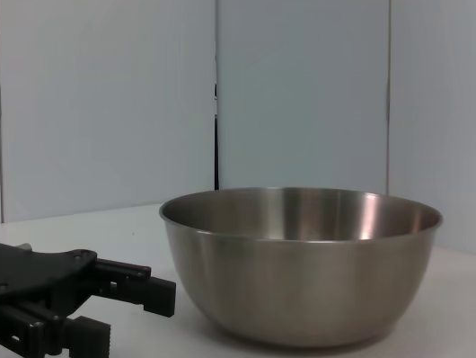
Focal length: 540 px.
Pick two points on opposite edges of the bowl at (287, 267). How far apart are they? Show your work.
True size: about 17.3 cm
Edges: (176, 267), (426, 267)
Apparent size = 426 - 176 = 250 px
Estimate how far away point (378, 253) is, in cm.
34.1
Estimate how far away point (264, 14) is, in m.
0.910
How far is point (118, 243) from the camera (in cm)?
70.0
